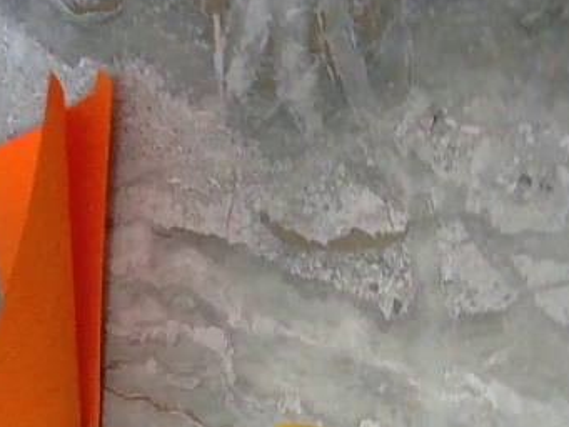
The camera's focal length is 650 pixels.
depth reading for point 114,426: 21.1cm.
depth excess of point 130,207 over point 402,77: 5.2cm.
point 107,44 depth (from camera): 20.4cm.
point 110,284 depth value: 20.8cm.
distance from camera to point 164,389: 19.7cm.
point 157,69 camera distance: 19.2cm.
